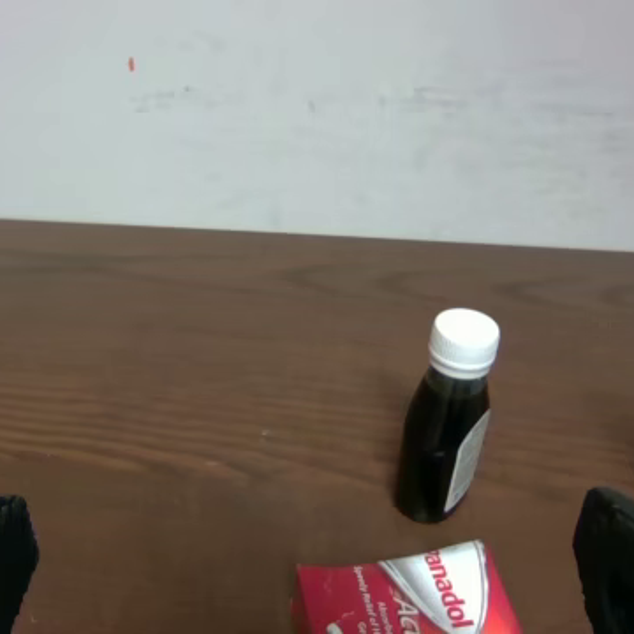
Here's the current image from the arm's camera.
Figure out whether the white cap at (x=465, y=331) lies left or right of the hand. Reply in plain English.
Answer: For alignment with the white cap at (x=465, y=331), the direction of travel is right.
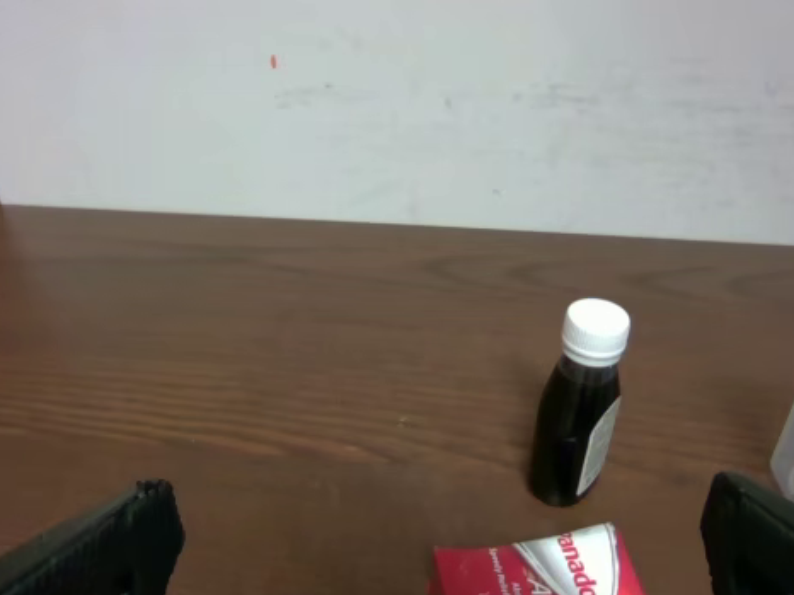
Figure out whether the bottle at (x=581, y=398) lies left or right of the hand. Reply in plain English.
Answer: For alignment with the bottle at (x=581, y=398), the direction of travel is right.
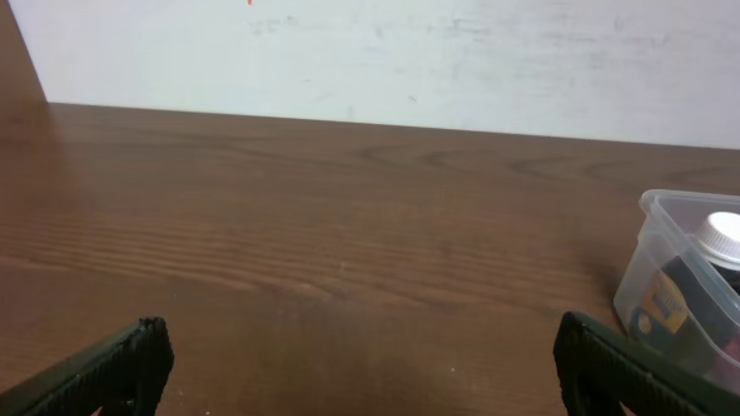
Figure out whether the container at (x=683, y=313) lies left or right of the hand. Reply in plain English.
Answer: For alignment with the container at (x=683, y=313), the direction of travel is right.
